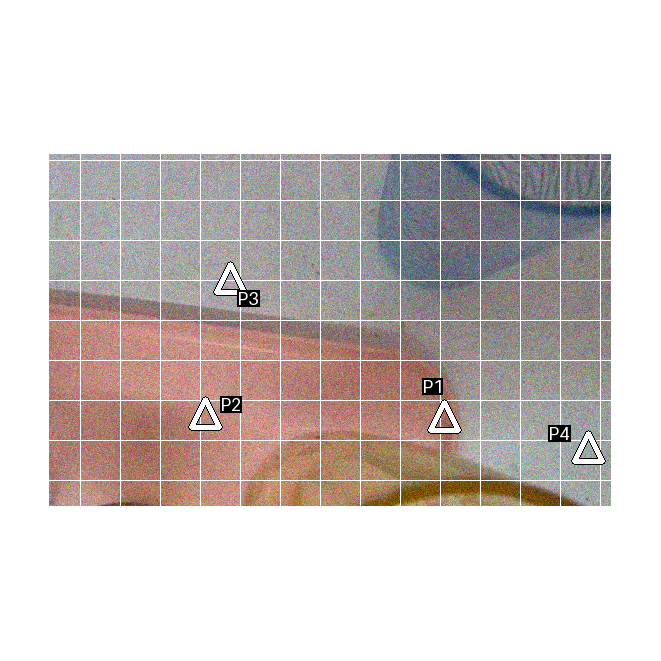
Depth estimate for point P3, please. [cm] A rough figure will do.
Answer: 28
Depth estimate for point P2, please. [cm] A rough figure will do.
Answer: 26
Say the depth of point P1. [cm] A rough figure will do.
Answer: 27
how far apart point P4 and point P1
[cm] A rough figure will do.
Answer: 7
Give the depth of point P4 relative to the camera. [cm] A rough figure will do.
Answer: 28
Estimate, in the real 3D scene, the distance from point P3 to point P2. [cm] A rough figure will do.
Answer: 7
